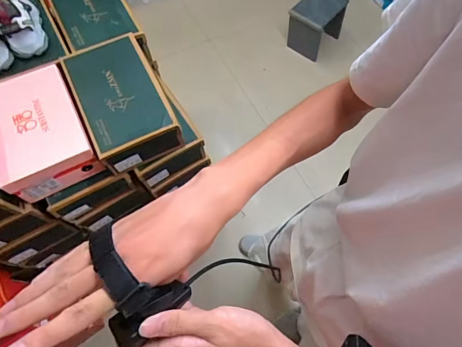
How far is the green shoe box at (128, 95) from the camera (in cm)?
86.6
